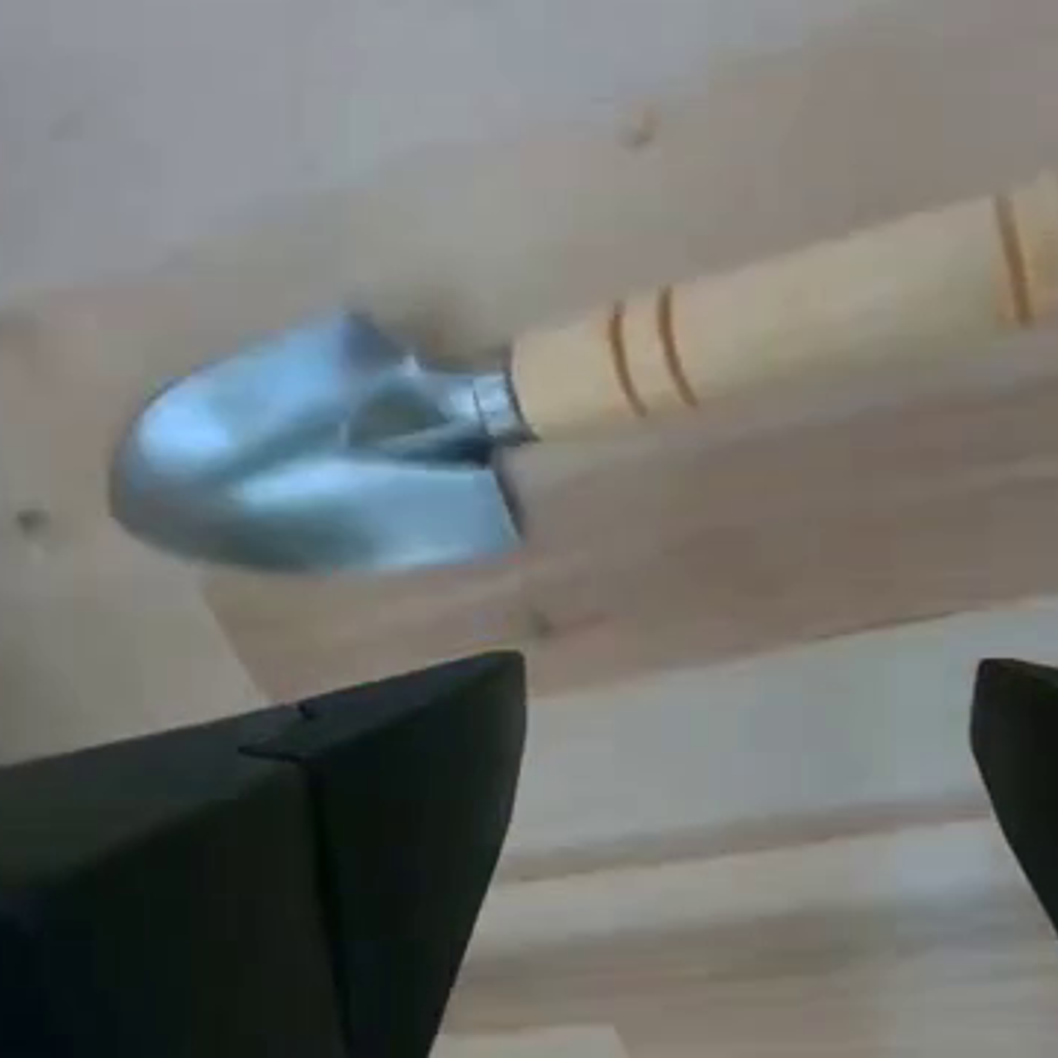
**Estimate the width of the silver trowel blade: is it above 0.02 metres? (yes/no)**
yes

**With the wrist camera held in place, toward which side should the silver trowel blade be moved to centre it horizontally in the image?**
right

